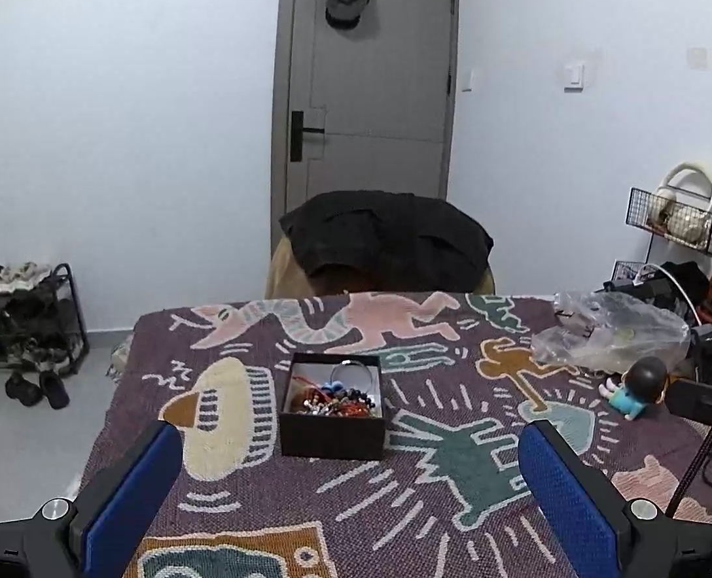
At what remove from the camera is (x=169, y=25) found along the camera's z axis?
1.36 meters

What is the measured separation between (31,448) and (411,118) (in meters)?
2.24

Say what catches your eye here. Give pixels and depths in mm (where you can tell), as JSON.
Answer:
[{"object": "patterned purple cloth", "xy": [410, 505], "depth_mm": 336}, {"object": "black open box", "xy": [332, 407]}]

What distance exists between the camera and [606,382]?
1.675 ft

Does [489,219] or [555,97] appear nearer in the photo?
[555,97]

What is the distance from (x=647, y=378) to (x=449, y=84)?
1814mm

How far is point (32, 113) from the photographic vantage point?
127.5 centimetres

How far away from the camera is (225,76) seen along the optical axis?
1533mm

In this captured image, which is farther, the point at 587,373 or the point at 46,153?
the point at 46,153

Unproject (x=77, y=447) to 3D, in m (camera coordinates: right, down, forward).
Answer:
(-1.056, 0.592, 1.173)

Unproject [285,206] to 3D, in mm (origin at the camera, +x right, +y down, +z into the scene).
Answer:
(-327, -385, 1839)

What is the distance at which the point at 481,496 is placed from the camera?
1.129 feet

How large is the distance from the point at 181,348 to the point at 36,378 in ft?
5.06

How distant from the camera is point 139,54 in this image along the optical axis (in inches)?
53.83

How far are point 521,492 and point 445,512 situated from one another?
86mm

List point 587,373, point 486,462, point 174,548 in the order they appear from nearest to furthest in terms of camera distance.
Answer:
point 174,548, point 486,462, point 587,373

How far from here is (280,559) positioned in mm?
268

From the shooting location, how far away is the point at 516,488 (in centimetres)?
35.3
